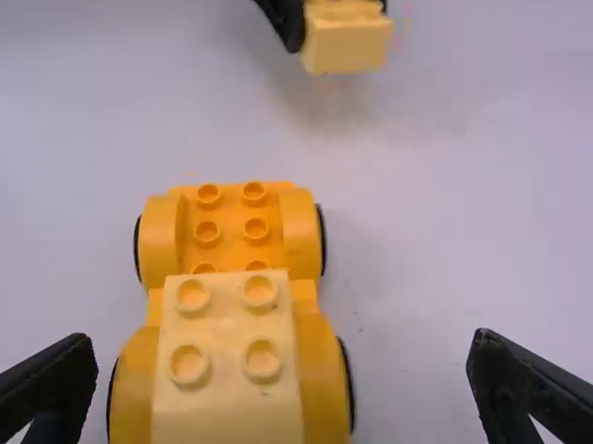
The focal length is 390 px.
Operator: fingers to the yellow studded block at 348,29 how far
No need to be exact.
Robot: approx. 12 centimetres
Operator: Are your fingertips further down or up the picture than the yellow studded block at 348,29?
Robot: down
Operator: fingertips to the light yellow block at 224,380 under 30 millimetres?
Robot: yep
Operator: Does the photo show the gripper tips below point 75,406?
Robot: nope
